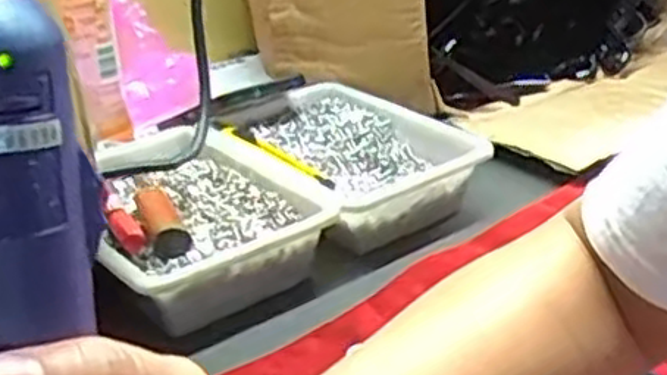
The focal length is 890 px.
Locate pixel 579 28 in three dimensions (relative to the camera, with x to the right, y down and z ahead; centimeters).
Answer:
(26.6, -17.1, 96.2)

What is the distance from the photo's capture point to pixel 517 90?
0.87 meters

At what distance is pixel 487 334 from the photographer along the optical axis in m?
0.33

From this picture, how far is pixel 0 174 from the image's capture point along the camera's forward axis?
184 mm

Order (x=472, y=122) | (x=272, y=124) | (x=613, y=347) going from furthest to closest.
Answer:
(x=472, y=122) > (x=272, y=124) > (x=613, y=347)

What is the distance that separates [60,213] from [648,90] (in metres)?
0.77

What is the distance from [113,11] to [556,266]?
1.774ft

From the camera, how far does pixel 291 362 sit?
1.665 feet

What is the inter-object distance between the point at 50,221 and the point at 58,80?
0.03 meters

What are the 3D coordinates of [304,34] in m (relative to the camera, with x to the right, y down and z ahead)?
(-0.024, -0.132, 0.782)

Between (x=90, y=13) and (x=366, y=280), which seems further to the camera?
(x=90, y=13)

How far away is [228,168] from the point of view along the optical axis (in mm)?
649

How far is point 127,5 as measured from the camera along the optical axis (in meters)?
0.81

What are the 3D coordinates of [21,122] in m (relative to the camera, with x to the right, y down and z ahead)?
(-0.063, -0.013, 0.185)

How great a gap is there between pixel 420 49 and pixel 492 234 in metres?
0.19

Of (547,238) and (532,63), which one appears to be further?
(532,63)

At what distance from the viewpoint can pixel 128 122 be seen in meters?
0.79

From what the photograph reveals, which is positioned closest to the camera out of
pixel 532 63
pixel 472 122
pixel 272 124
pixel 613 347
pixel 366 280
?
pixel 613 347

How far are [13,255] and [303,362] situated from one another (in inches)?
13.10

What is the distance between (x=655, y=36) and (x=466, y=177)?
0.44 meters

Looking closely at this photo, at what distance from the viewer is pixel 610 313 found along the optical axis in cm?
35.2

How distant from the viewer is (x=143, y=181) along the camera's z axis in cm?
64.5
